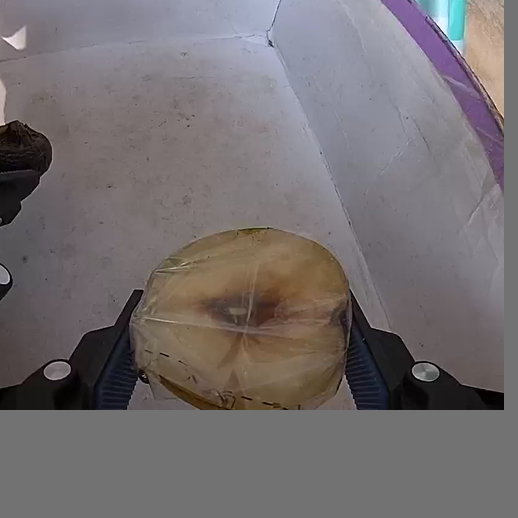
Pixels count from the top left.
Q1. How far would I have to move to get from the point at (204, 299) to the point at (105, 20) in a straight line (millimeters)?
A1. It's about 220 mm.

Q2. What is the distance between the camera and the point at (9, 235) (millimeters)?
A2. Around 169 mm.

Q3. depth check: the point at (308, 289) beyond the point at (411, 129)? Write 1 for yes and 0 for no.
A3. 0

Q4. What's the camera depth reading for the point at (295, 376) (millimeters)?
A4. It's about 84 mm away.

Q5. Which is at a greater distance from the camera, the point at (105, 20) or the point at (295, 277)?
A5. The point at (105, 20) is further.

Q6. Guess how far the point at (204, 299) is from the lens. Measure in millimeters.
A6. Approximately 100 mm.

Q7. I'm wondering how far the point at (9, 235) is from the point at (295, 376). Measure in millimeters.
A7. ~164 mm

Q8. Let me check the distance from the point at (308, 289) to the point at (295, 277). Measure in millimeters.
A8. About 5 mm apart.

